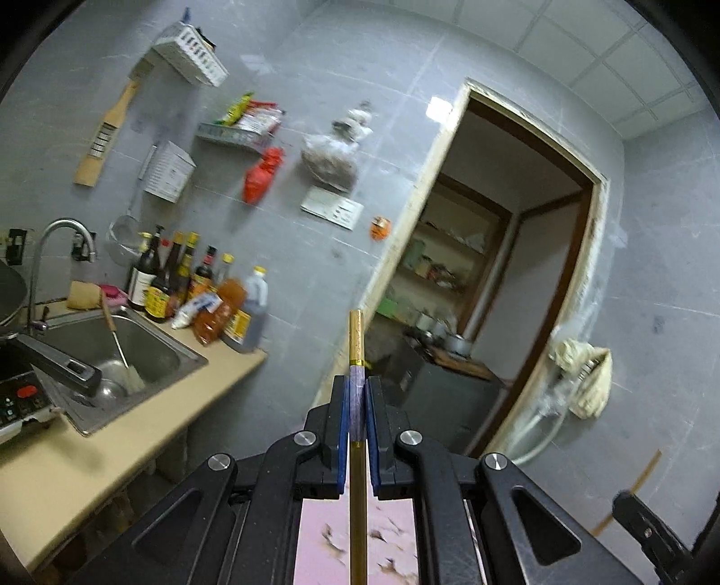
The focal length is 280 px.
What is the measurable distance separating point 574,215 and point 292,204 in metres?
1.45

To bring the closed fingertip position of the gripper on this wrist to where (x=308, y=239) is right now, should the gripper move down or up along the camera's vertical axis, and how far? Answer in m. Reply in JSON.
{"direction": "up", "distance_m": 0.259}

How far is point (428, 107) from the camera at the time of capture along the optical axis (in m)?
0.73

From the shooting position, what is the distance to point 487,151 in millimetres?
1501

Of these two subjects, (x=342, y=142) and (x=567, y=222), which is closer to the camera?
(x=342, y=142)

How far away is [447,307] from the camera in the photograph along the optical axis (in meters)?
2.16

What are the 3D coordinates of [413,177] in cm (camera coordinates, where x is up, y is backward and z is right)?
(42.4, -77.7, 18.1)

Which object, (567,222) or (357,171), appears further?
(567,222)

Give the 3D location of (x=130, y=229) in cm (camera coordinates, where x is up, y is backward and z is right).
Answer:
(25.7, -61.0, -68.7)

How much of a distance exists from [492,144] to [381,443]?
1.93 metres

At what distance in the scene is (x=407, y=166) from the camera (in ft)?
2.53

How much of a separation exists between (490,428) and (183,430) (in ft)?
3.57

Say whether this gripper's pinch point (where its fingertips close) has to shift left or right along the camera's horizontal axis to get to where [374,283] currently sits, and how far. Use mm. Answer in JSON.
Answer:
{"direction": "right", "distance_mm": 57}

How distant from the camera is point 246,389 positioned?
0.88m

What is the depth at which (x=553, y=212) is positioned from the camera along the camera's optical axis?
1347 millimetres

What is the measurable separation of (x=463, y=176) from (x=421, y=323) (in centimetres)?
123.0

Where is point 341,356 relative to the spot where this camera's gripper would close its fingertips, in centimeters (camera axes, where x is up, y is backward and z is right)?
(-9.8, -73.2, -4.4)

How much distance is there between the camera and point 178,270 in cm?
71.3

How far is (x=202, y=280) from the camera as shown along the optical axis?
77.9 cm

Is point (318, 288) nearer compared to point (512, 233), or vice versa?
point (318, 288)

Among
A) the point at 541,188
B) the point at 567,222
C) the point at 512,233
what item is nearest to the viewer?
the point at 567,222

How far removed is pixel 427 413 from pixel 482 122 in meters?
1.68

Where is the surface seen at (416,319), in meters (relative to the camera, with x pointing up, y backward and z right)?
(-0.045, -2.081, 0.459)

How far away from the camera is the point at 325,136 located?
69.4cm

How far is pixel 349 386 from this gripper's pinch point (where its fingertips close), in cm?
1.3

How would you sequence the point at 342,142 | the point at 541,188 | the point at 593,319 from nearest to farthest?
the point at 342,142, the point at 593,319, the point at 541,188

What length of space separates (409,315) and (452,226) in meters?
0.82
